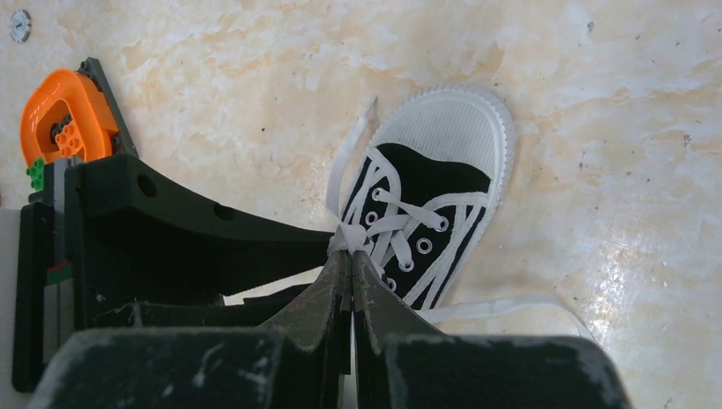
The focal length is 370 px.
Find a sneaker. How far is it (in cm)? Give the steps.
Location: (422, 204)
Edges: (366, 151), (489, 221)
Apparent size = √((489 - 366)² + (221 - 151)²) = 142 px
Actual size ≈ 8.6 cm
Distance = focal length · actual size / apparent size = 370 · 8.6 / 142 = 22.4 cm
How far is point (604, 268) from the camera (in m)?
0.219
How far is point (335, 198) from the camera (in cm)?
28.8
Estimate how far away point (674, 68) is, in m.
0.204
